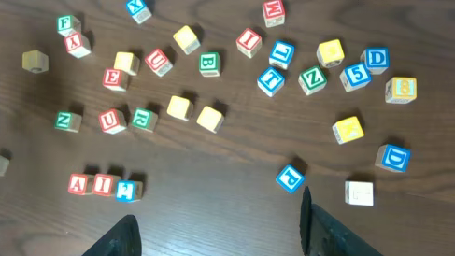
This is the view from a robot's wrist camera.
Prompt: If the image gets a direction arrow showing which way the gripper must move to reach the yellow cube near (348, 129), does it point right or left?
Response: right

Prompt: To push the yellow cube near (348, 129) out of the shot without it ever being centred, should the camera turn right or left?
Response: left

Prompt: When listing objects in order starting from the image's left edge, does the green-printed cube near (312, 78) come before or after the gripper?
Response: after

